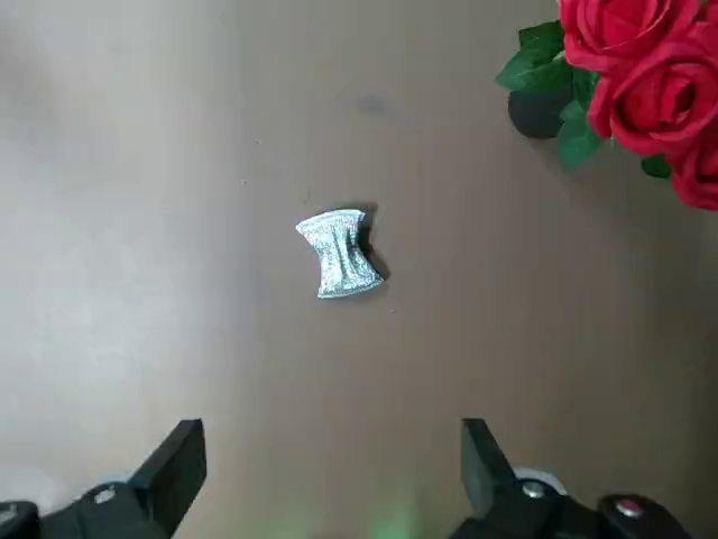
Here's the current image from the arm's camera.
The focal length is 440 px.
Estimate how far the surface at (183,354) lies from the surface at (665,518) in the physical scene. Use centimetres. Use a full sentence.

A string stretched from the surface at (665,518) to the surface at (183,354) would measure 65.8 centimeters.

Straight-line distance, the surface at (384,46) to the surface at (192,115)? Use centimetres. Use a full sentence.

The vector from the surface at (384,46) to the surface at (192,115) has a length of 27.5 centimeters.

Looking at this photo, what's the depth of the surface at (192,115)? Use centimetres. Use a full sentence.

From the look of it, the surface at (192,115) is 59.0 centimeters from the camera.

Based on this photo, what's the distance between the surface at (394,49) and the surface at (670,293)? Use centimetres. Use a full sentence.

The distance from the surface at (394,49) to the surface at (670,293) is 52.2 centimeters.

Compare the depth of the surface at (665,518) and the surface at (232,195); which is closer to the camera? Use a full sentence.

Checking the surface at (665,518) against the surface at (232,195), the one with less depth is the surface at (665,518).

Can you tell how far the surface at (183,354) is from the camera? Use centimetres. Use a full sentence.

The surface at (183,354) appears at a camera distance of 65.2 centimeters.

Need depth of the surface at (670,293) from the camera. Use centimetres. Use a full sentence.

The surface at (670,293) is at a depth of 62.5 centimeters.

